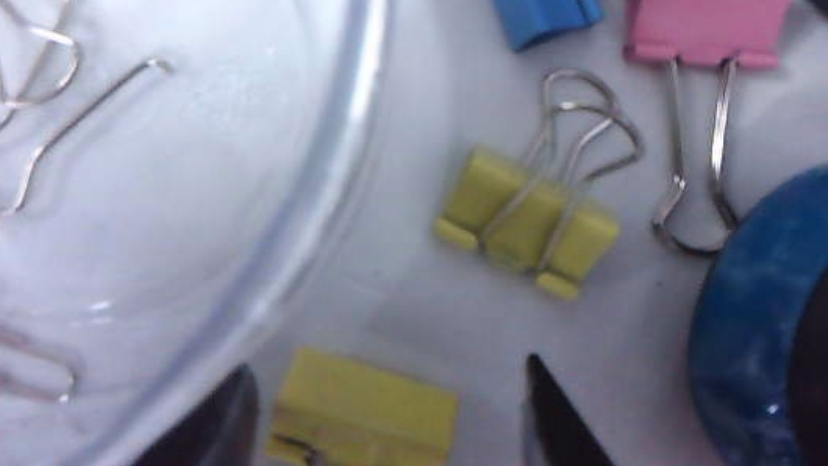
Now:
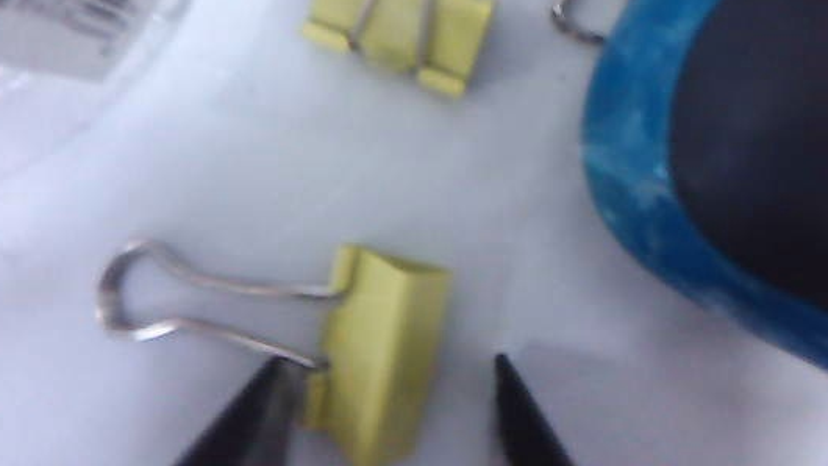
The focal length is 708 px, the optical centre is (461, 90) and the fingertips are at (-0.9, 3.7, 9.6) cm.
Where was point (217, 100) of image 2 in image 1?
[345, 281]
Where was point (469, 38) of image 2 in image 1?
[592, 252]
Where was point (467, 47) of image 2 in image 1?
[588, 259]
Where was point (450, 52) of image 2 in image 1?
[572, 261]
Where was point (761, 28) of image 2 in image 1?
out of view
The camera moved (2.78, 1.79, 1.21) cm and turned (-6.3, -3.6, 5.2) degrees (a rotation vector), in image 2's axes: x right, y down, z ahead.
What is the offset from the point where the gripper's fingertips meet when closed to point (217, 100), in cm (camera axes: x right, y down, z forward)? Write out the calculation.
Same point in image 1: (345, 281)
Lens distortion: small
Corrected for the turn = (345, 281) rotated by (6.3, 3.6, -5.2) degrees = (406, 206)
Disparity in x = 406 - 217 = 189 px
Pixels from centre = 406 - 461 = -55 px
Depth = (focal length · move right - pixels from centre · move ahead) / disparity = (708 · 2.78 - (-55) · 1.21) / 189 = (1968.24 - (-66.55)) / 189 = 2034.79 / 189 = 10.8 cm
Right of the camera = (x - centre x) · depth / focal length = (217 - 461) · 10.8 / 708 = -3.7 cm
Down from the camera = (y - centre y) · depth / focal length = (100 - 90) · 10.8 / 708 = 0.2 cm
Offset = (right, down, depth) - fingertips = (-3.7, 0.2, 10.8) - (-0.9, 3.7, 9.6) = (-2.8, -3.5, 1.2) cm
Between the fingers? no
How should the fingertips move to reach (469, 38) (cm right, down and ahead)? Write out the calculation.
Same point in image 1: (592, 252)
Lens distortion: small
Corrected for the turn = (592, 252) rotated by (6.3, 3.6, -5.2) degrees = (646, 159)
Disparity in x = 646 - 469 = 177 px
Pixels from centre = 646 - 461 = 185 px
Depth = (focal length · move right - pixels from centre · move ahead) / disparity = (708 · 2.78 - 185 · 1.21) / 177 = (1968.24 - 223.85) / 177 = 1744.39 / 177 = 9.9 cm
Right of the camera = (x - centre x) · depth / focal length = (469 - 461) · 9.9 / 708 = 0.1 cm
Down from the camera = (y - centre y) · depth / focal length = (38 - 90) · 9.9 / 708 = -0.7 cm
Offset = (right, down, depth) - fingertips = (0.1, -0.7, 9.9) - (-0.9, 3.7, 9.6) = (1.0, -4.4, 0.3) cm
Between the fingers? no
